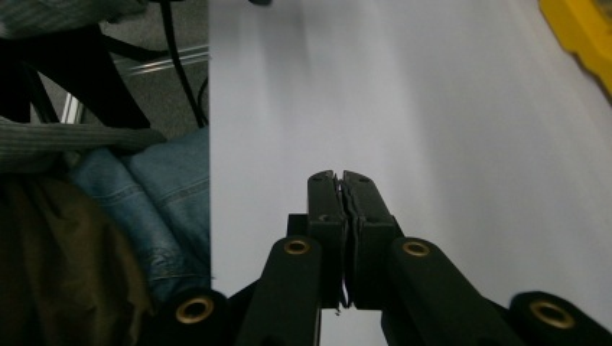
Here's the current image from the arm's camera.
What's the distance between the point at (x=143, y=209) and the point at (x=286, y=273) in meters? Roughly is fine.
approx 0.33 m
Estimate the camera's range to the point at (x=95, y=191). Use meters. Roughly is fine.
0.34 m or so.
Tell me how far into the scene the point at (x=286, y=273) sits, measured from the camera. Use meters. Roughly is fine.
Its depth is about 0.06 m.
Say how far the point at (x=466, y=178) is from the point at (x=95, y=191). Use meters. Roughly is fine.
Close to 0.36 m.
